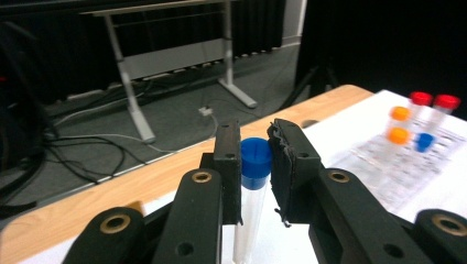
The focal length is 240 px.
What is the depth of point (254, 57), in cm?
251.3
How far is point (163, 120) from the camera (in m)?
1.61
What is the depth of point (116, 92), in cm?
190.6
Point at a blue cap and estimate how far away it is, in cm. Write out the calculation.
Pixel: (257, 155)
Endpoints: (256, 138), (256, 189)
Apparent span = 189 − 138 = 51 px
Real span ≈ 2.2 cm
Distance from the camera = focal length × real span / apparent span = 240 × 2.2 / 51 = 10.4 cm
